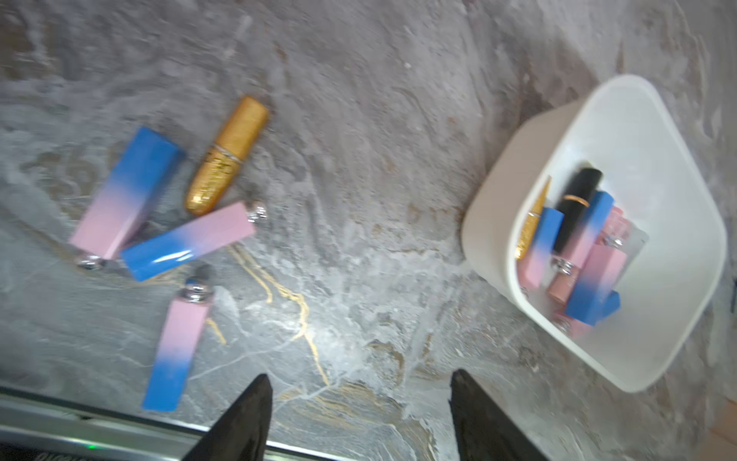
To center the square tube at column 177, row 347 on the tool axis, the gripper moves 11.2 centimeters left and 3.9 centimeters down.
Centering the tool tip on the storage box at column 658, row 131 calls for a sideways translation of 21.9 centimeters right.
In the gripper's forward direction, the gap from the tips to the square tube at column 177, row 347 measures 4.9 centimeters.
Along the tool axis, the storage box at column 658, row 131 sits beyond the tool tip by 14.0 centimeters.
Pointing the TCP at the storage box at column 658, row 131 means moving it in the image up.
